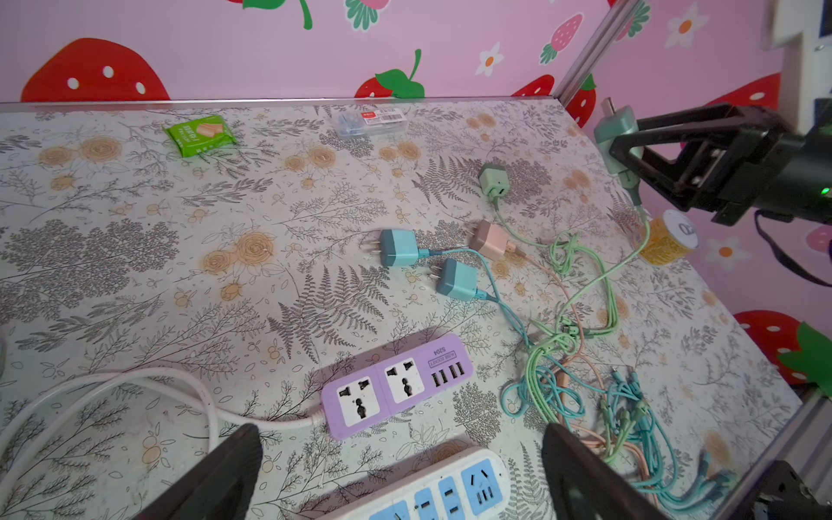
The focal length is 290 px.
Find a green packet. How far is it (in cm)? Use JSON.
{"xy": [197, 136], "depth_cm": 38.0}
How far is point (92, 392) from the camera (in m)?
0.24
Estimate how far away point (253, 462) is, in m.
0.09
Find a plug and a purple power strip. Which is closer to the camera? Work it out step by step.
Plug: at (495, 185), depth ~ 47.7 cm
Purple power strip: at (371, 394), depth ~ 28.4 cm
Compare the depths: 28.4 < 47.7
Closer to the camera: purple power strip
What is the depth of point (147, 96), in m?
0.42
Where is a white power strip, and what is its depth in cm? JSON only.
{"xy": [466, 484], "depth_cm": 27.2}
